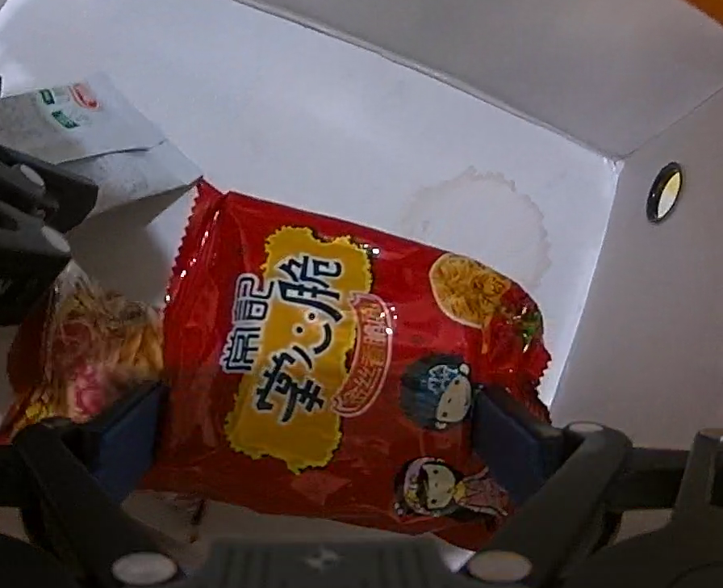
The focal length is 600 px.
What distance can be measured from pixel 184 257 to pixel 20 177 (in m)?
0.046

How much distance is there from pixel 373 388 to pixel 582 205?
14.6 cm

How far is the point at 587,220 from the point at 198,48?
174 mm

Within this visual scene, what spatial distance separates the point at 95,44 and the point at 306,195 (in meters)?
0.113

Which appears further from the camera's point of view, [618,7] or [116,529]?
[618,7]

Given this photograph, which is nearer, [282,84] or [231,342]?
[231,342]

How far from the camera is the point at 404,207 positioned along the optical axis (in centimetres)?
22.8

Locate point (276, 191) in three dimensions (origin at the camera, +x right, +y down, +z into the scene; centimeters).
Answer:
(-3.2, -3.8, 22.4)

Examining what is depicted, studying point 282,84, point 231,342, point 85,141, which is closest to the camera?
point 231,342

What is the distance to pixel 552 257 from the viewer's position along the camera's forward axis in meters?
0.232

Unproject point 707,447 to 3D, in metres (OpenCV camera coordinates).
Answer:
(0.055, 0.025, 0.083)

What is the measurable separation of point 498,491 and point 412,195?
0.128 metres

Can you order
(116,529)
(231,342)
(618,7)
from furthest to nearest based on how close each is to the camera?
(618,7), (231,342), (116,529)

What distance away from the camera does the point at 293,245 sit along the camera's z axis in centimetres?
14.5

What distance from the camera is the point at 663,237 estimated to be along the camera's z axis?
0.613 ft

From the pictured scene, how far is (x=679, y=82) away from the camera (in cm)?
17.4

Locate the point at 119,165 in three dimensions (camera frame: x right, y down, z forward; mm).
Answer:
(-82, -43, 190)

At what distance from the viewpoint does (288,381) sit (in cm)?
13.2

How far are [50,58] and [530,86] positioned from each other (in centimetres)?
19.9

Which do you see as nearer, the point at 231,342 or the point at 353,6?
the point at 231,342

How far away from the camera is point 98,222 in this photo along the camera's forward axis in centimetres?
21.4

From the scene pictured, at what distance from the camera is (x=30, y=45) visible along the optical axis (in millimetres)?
219

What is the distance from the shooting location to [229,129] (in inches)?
8.84
